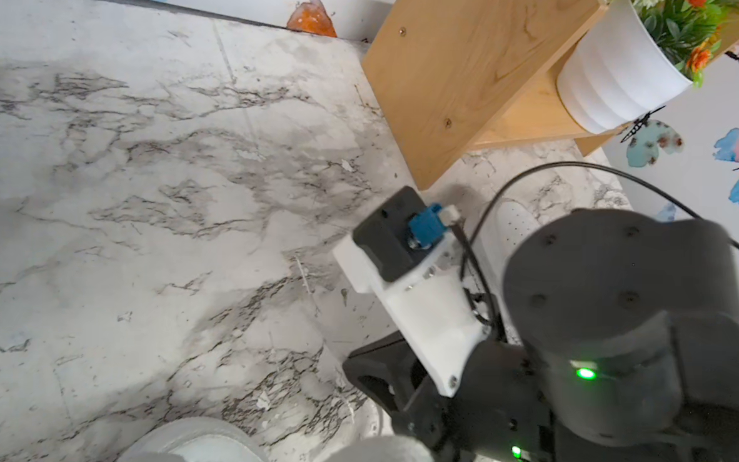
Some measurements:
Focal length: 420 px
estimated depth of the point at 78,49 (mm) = 330
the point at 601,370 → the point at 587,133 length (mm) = 492
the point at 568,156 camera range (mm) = 617
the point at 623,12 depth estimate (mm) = 417
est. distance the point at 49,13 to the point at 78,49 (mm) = 29
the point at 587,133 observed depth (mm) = 515
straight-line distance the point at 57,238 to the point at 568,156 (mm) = 606
